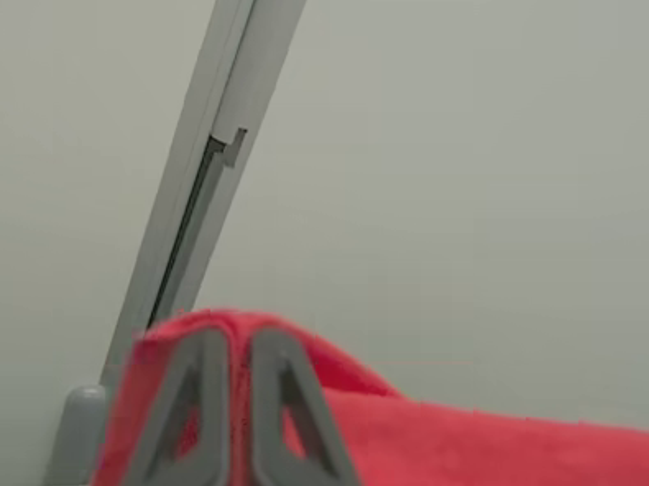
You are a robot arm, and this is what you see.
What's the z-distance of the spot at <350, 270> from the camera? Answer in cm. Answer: Roughly 77.9 cm
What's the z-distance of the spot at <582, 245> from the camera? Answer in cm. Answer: Roughly 88.6 cm
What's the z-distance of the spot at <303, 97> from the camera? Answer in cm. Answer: Roughly 67.4 cm
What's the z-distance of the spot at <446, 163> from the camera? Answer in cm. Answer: Roughly 76.4 cm
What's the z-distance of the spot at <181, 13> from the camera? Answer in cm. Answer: Roughly 60.0 cm
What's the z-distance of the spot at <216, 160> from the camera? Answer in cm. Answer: Roughly 67.1 cm
